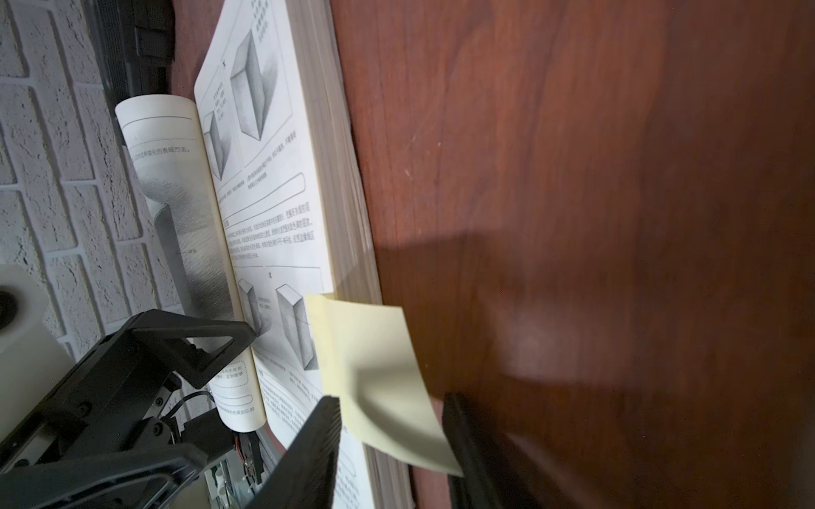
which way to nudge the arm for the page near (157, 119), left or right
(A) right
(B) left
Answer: B
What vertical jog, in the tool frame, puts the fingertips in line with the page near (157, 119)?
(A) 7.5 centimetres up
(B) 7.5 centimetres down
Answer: A
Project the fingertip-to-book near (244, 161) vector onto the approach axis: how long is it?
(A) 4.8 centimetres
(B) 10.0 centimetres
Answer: B
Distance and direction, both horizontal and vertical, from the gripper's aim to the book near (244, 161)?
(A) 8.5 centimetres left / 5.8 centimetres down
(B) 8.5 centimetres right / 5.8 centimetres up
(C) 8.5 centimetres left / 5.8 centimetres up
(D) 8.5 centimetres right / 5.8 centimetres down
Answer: C
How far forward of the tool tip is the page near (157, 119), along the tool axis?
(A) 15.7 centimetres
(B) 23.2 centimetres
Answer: A
